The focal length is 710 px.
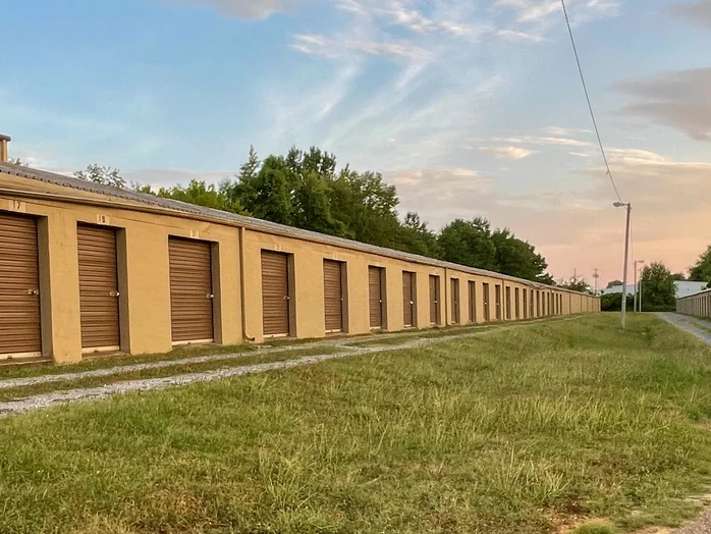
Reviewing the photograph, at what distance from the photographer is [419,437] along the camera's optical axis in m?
7.96

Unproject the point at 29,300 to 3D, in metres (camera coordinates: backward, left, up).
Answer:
(-13.52, 6.30, -0.64)

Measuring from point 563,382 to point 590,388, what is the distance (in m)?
0.88

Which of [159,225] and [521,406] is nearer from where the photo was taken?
[521,406]

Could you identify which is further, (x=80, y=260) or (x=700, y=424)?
(x=80, y=260)

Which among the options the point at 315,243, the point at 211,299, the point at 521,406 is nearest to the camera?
the point at 521,406

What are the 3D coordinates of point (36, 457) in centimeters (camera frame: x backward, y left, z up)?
(-569, 260, -154)

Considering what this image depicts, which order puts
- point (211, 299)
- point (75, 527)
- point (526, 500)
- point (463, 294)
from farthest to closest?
point (463, 294) → point (211, 299) → point (526, 500) → point (75, 527)

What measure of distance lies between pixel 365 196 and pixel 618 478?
2570 inches

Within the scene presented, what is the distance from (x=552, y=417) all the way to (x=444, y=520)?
14.5 feet

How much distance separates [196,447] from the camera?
6.75 metres

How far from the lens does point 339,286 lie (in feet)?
88.8

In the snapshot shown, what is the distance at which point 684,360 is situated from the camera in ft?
62.8

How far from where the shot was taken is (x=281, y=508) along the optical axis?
17.4 feet

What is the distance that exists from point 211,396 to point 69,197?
7.02 m

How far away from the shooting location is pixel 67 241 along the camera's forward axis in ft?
46.4

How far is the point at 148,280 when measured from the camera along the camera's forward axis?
16360mm

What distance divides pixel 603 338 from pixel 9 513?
33654mm

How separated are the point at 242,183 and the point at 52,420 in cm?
4994

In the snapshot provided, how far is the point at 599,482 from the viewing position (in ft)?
21.2

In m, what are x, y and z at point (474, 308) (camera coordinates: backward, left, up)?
(-46.49, -7.66, -2.68)

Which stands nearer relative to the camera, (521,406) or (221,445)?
(221,445)

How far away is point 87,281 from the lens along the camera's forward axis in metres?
14.9
